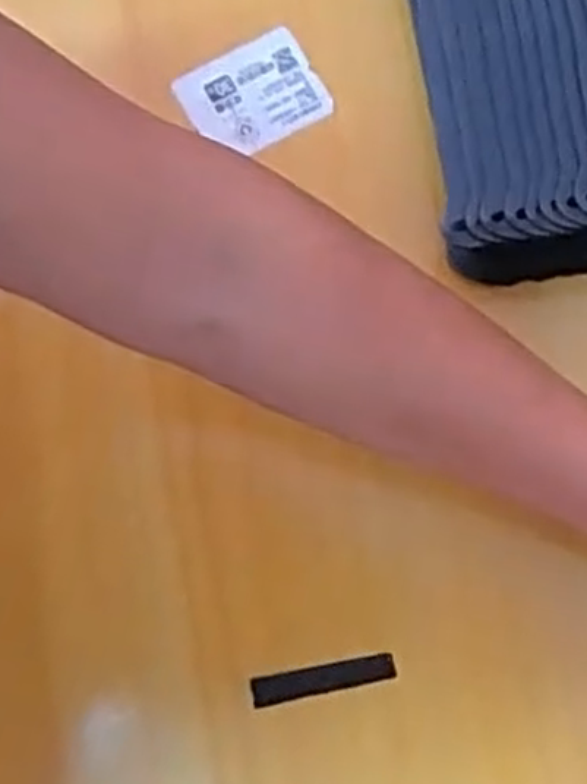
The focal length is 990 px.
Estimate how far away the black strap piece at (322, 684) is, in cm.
37.6
